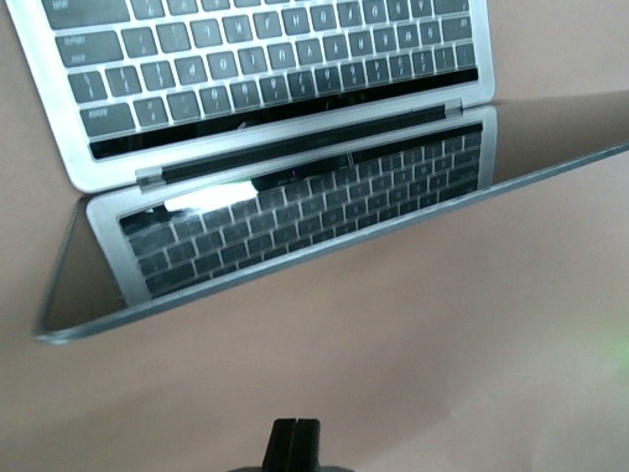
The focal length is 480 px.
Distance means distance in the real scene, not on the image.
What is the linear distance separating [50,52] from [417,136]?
0.215 metres

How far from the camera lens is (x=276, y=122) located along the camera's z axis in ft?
1.030

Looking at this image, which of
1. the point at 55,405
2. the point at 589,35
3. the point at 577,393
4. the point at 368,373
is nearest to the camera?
the point at 55,405

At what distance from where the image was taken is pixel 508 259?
1.372 ft

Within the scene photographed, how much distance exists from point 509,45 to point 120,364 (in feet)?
1.209

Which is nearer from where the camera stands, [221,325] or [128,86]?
[128,86]

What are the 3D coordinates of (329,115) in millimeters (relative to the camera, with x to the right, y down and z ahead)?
(11, -80, 327)

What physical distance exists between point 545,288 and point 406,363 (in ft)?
0.524

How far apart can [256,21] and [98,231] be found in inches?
6.37

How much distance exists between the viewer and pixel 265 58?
1.001ft

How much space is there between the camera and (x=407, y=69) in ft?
1.129

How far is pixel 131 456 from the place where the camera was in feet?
1.032

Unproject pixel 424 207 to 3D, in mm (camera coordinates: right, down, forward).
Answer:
(42, -11, 185)

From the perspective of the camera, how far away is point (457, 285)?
0.400 meters

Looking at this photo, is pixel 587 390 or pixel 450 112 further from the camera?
pixel 587 390

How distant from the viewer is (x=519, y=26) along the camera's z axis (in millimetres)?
381

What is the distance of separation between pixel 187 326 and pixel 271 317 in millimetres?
58

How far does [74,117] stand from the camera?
0.882 ft

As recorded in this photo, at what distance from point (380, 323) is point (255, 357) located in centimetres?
10.3

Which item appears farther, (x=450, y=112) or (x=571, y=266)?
(x=571, y=266)

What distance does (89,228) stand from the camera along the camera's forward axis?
23.0 cm

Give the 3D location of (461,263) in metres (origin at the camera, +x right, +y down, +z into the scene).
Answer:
(0.123, 0.023, 0.398)

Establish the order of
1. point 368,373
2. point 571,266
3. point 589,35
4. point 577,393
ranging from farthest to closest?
point 577,393 > point 571,266 > point 589,35 > point 368,373
